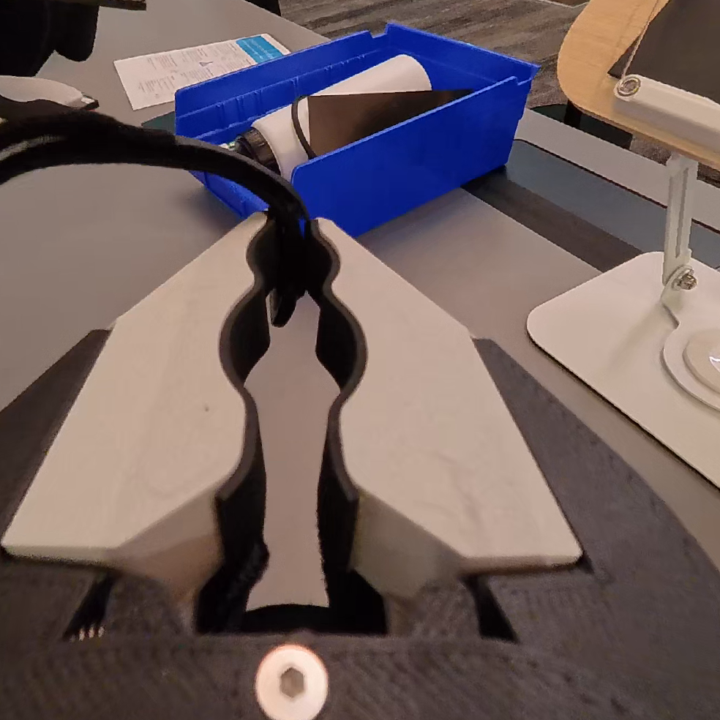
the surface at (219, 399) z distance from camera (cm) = 8
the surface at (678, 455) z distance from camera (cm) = 38
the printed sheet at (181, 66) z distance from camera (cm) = 88
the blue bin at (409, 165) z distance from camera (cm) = 51
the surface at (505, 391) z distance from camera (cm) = 9
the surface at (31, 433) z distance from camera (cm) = 7
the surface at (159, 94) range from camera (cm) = 81
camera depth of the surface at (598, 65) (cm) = 36
